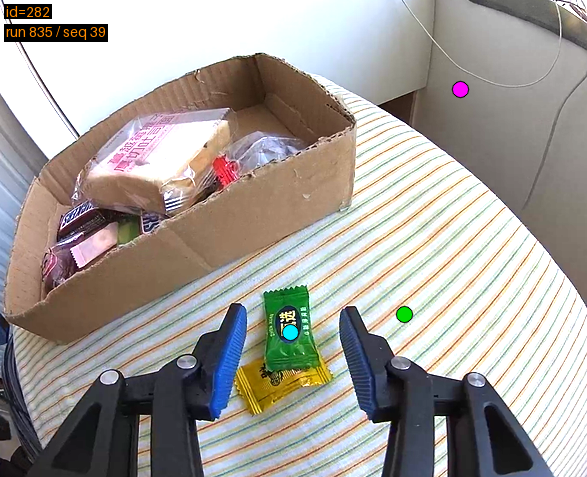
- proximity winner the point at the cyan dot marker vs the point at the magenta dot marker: the point at the cyan dot marker
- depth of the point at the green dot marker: 5.0 inches
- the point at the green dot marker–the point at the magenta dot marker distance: 20.1 inches
